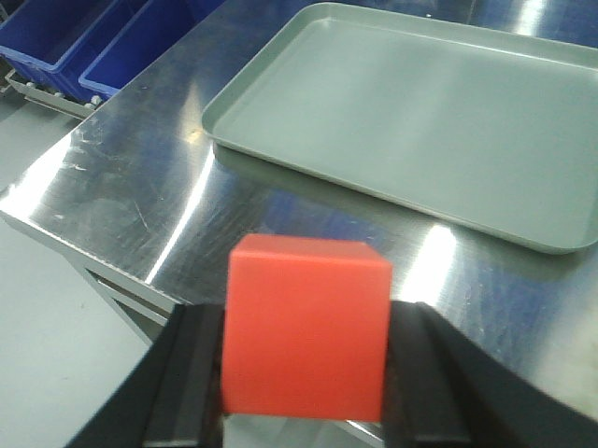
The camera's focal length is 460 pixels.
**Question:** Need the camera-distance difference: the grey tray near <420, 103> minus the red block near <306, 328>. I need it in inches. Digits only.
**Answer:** 12.6

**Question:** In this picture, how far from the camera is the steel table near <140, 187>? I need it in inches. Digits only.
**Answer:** 15.9

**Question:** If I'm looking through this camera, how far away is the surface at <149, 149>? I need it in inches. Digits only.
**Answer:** 17.0

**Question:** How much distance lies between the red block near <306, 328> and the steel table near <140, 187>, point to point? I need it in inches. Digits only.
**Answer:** 13.5

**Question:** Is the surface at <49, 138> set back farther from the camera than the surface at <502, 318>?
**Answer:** Yep.

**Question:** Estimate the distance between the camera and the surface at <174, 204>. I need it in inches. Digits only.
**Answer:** 15.2

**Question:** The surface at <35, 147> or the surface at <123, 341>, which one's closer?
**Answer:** surface at <123, 341>

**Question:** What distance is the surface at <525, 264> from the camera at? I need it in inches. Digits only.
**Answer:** 12.2

